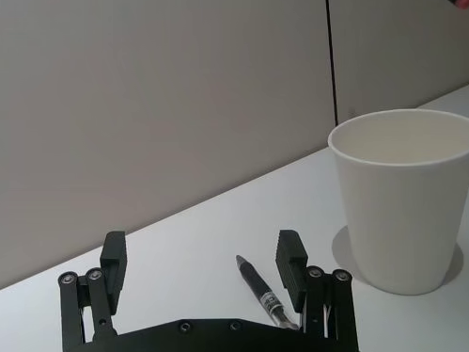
Q: Report the longest visible dimension of the white paper cup. Give it in centimetres. Number only.
A: 12.7
Q: Before I pick it up, is the white paper cup wider than 10 cm? (Y/N)
A: N
Q: Of the white paper cup and the black pen, which sits deeper in the scene?
A: black pen
